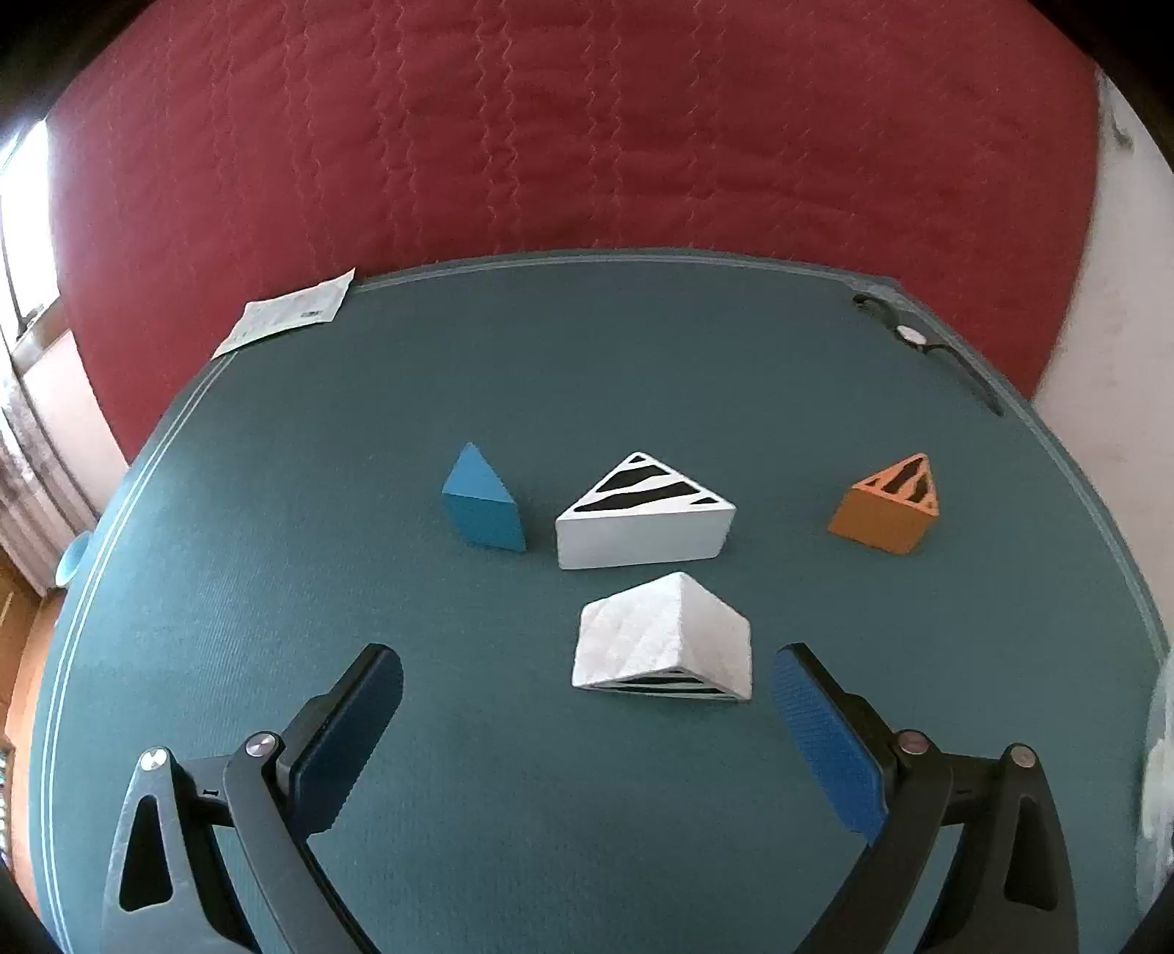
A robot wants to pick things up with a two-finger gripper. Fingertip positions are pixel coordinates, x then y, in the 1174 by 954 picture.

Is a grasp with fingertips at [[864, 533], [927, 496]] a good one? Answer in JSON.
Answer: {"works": false, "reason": "finger_hits_object"}

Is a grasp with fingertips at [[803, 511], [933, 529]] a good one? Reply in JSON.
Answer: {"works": true}

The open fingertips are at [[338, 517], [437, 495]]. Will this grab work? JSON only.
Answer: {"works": false, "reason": "misses"}

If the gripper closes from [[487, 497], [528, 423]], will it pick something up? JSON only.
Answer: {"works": false, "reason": "finger_hits_object"}

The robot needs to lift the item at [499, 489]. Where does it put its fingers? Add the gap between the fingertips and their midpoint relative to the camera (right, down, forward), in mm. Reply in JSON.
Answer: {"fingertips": [[426, 532], [540, 505]], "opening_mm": 44, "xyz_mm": [-39, 1, 167]}

